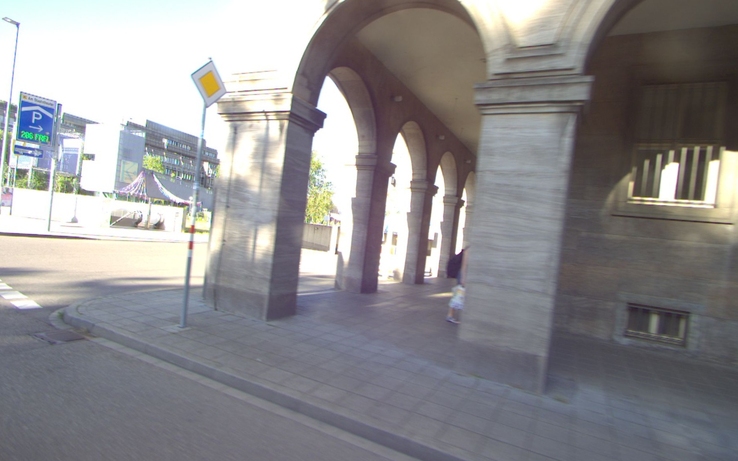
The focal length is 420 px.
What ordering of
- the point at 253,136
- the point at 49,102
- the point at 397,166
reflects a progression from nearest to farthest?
the point at 253,136 < the point at 397,166 < the point at 49,102

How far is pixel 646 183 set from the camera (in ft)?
30.2

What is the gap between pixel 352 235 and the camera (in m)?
9.78

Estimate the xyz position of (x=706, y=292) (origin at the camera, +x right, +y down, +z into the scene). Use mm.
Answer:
(5092, 910, 6558)

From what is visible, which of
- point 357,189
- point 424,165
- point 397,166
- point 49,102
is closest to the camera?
point 357,189

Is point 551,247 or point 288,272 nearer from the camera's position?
point 551,247

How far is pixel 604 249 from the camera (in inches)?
284

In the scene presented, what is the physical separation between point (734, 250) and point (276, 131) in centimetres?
695

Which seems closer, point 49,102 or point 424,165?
point 424,165

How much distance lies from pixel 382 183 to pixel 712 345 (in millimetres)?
6584

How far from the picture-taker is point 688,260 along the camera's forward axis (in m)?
6.67

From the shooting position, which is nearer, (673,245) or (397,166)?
(673,245)

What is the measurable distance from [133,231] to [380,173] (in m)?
15.9

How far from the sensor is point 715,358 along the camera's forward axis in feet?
21.2

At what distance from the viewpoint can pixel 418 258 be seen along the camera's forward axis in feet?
42.1

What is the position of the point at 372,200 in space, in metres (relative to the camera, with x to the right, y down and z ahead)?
(0.06, -0.65, 9.69)

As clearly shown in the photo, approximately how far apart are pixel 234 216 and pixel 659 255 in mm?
6655

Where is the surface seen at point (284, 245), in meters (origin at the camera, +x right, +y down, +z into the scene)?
(-1.23, 0.20, 6.07)

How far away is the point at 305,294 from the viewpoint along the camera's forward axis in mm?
8712

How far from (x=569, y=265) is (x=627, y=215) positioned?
1.16m

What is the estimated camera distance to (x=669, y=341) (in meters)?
6.75

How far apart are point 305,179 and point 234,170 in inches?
41.7

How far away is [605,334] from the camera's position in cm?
707
